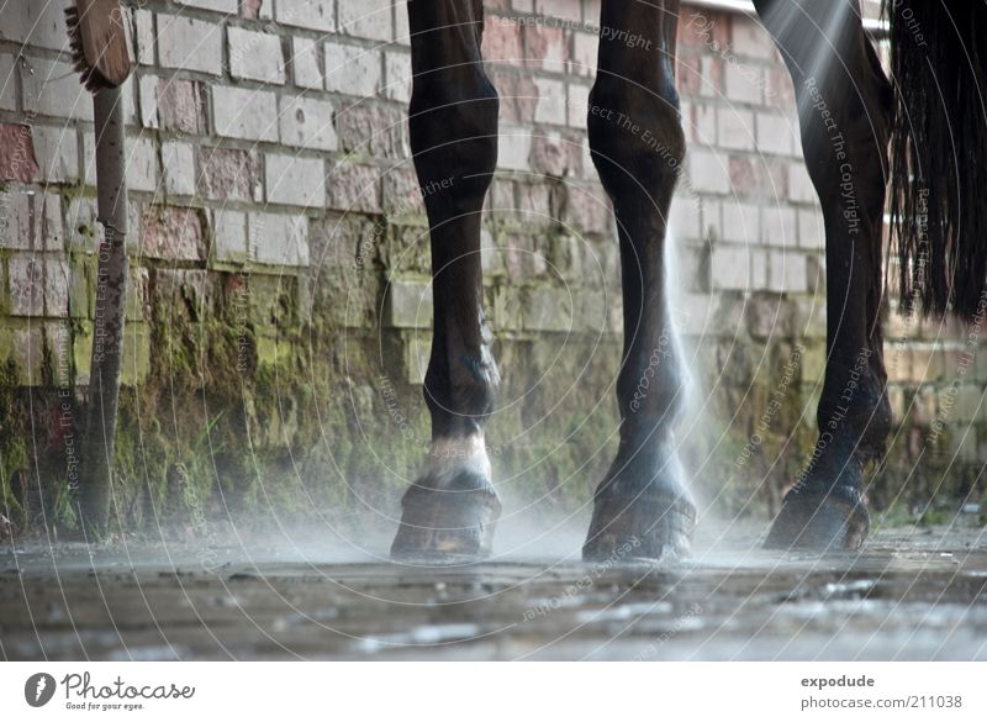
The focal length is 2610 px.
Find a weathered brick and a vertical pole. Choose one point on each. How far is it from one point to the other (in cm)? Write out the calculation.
Weathered brick: at (54, 90), depth ≈ 370.2 cm
Vertical pole: at (105, 317), depth ≈ 369.4 cm
Difference in the image plane ≈ 33.0 cm
Depth difference = 370.2 - 369.4 = 0.8 cm
Distance = √(difference in the image plane² + depth difference²) = √(33.0² + 0.8²) = 33.0 cm
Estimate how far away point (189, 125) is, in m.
3.95
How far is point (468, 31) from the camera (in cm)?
332.8
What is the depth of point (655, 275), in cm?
331.6
